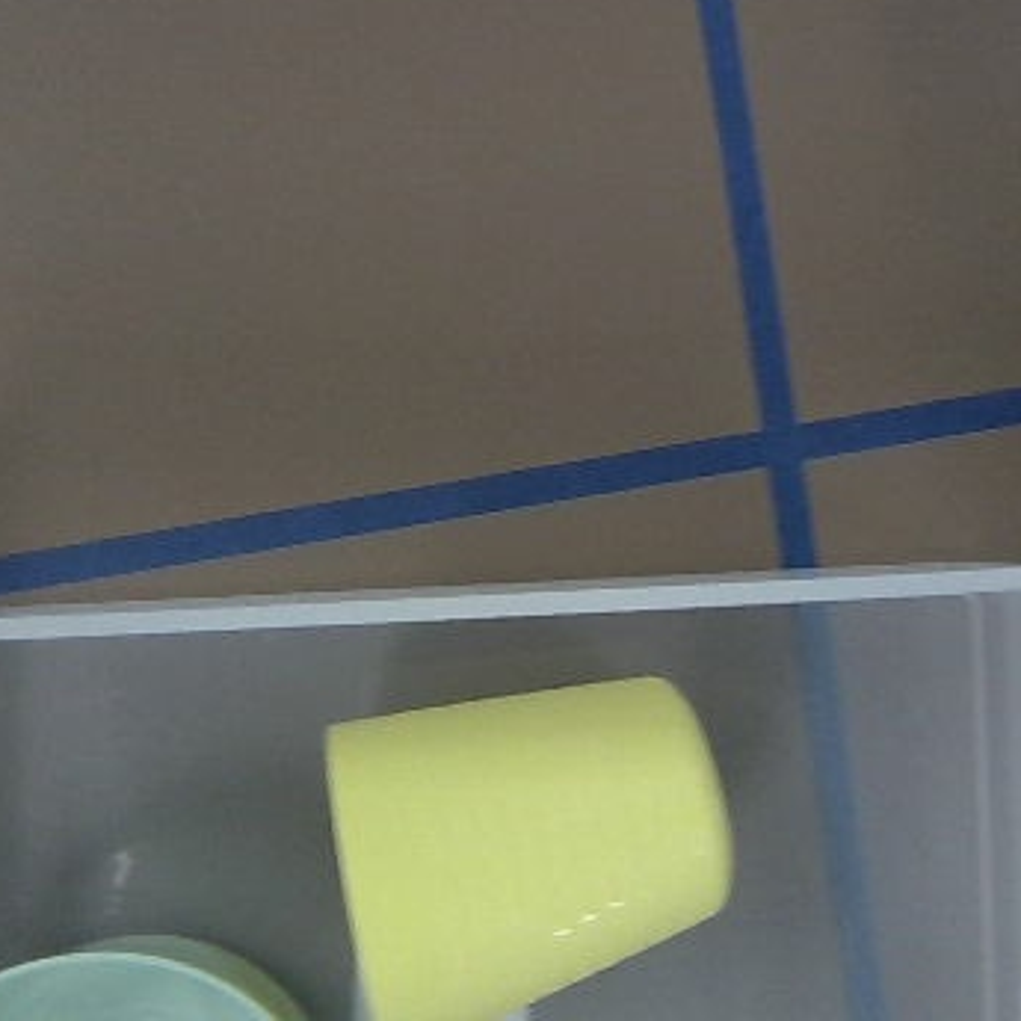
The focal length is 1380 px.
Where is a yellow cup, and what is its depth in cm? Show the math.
Position in the image: (537, 836)
Edges: (343, 883), (725, 819)
Size in the image = √((725 - 343)² + (883 - 819)²) = 387 px
True size ≈ 8.4 cm
Distance = focal length × true size / size in the image = 1380 × 8.4 / 387 = 30.0 cm
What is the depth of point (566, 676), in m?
0.366
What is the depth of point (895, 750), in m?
0.369
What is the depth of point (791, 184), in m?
0.381
